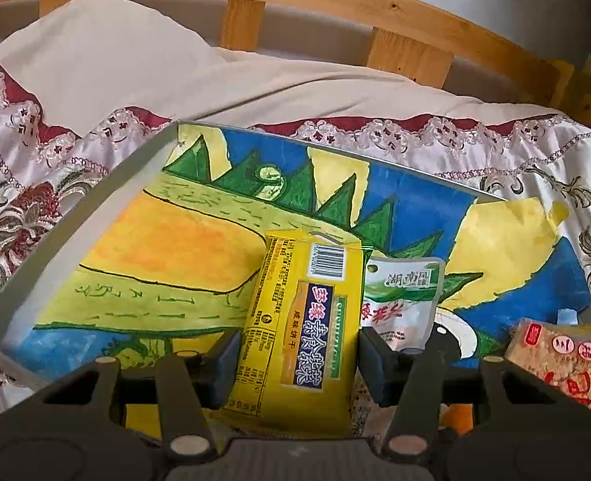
depth from camera for the shallow grey tray at <61, 244>
I need it in centimetres.
Answer:
19.3 cm.
Quick one: depth of the surface at <56, 235>? I need it in centimetres.
Answer:
Estimated at 18.9 cm.
So how much further back is the surface at <536, 145> than the surface at <183, 206>, then? I need it in centimetres.
Answer:
9.9 cm, approximately.
